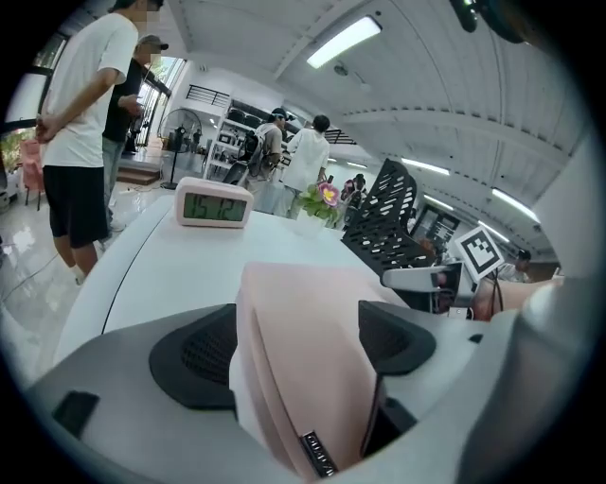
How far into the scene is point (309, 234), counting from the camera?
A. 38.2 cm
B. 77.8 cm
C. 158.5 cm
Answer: A
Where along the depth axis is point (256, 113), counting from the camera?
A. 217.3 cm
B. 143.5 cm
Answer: A
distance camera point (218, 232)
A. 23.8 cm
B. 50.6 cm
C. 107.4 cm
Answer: A
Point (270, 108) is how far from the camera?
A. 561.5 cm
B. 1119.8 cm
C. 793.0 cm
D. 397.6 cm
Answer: A
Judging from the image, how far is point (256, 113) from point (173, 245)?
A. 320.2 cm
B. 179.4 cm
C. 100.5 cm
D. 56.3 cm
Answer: A
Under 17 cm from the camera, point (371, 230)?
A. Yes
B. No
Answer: B
